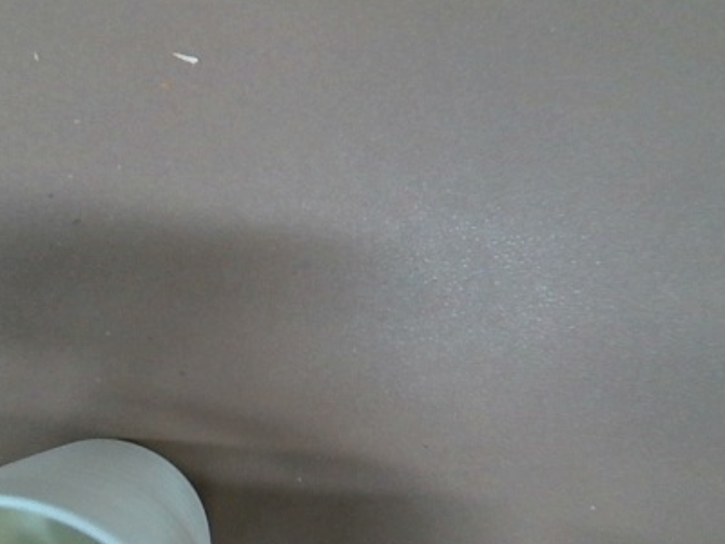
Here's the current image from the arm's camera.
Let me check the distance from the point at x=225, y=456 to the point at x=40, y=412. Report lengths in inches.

approx. 2.0 inches

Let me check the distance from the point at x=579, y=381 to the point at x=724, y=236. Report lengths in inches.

approx. 2.1 inches

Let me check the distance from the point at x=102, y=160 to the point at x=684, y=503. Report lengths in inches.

approx. 7.1 inches

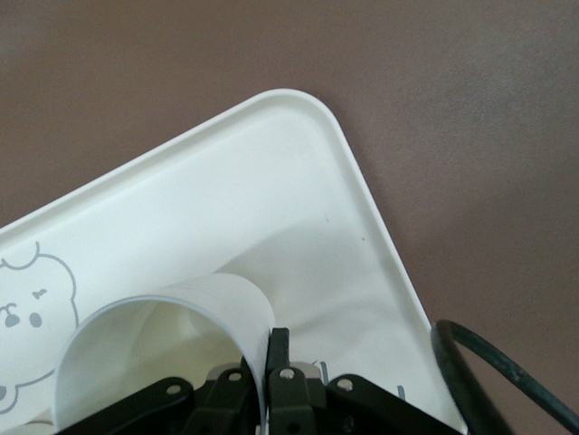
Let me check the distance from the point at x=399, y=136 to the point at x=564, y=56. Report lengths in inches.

approx. 3.6 inches

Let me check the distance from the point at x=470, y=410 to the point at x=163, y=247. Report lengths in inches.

approx. 6.9 inches

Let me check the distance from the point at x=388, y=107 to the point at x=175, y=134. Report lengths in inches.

approx. 4.9 inches

